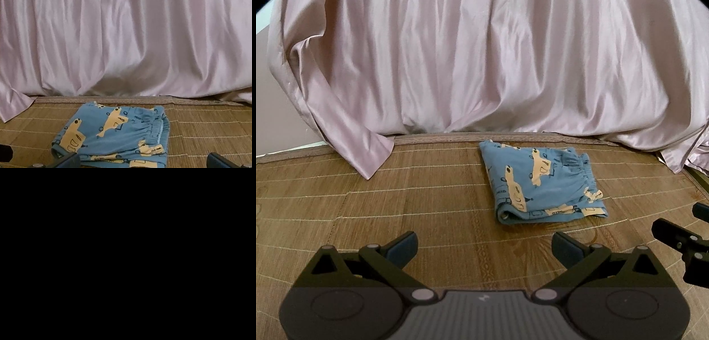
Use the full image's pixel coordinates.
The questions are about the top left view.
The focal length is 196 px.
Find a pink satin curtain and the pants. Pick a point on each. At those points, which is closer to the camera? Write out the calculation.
Pink satin curtain: pixel (141, 18), depth ≈ 45.1 cm
Pants: pixel (115, 136), depth ≈ 34.3 cm
Comparison: 34.3 < 45.1
Closer: pants
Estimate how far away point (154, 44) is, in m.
0.489
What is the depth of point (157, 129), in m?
0.342
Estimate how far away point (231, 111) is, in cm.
48.6
